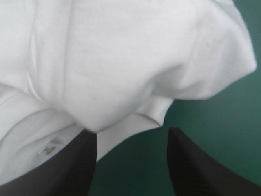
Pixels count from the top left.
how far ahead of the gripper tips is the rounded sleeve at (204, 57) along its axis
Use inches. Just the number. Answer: 0.3
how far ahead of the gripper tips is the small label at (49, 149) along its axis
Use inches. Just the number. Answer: 1.0
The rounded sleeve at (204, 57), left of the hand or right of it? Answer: right
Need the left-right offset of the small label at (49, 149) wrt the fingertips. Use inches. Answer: left by 2.5
